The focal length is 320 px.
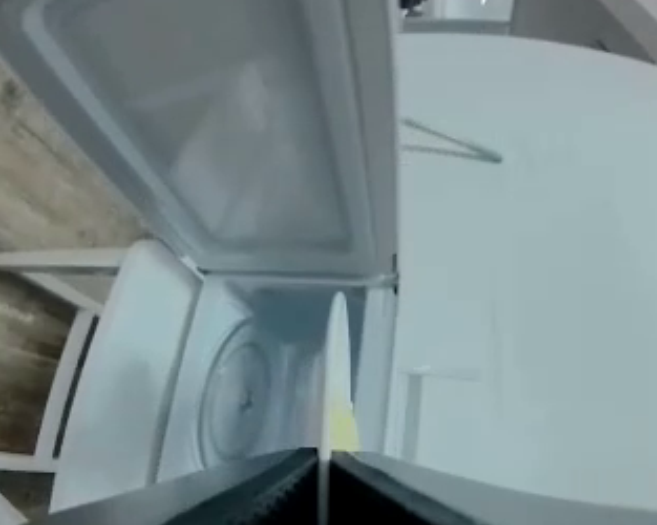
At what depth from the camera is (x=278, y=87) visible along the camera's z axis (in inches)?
6.47

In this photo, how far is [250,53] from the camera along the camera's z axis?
0.148 meters

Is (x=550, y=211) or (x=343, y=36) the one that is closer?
(x=343, y=36)

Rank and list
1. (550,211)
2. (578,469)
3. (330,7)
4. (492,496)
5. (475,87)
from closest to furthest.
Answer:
(492,496)
(330,7)
(578,469)
(550,211)
(475,87)

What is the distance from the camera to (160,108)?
183mm

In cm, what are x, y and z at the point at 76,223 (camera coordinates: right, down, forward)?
(-57.7, -10.3, 61.5)

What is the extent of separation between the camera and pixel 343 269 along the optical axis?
31.9 cm

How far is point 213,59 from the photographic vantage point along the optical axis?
0.501 ft

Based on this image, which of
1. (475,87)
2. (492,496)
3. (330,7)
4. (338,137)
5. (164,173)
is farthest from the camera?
(475,87)

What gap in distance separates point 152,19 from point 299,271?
25.4 cm

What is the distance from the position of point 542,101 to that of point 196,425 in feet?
4.029

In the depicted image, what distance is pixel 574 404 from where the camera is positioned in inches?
19.84

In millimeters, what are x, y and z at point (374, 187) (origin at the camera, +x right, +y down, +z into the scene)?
(32, -52, 218)

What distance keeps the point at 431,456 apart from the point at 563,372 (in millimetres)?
323

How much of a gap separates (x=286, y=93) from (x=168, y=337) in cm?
28.6

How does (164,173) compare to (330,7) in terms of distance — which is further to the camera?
(164,173)

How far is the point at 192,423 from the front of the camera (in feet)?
0.985

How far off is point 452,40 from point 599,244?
0.944 meters

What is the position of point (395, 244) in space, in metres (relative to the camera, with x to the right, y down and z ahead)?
(0.057, -0.016, 0.267)

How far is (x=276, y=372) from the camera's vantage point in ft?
1.608

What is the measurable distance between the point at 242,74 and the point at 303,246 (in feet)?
0.550

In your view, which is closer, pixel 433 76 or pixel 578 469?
pixel 578 469

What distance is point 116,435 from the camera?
248 millimetres
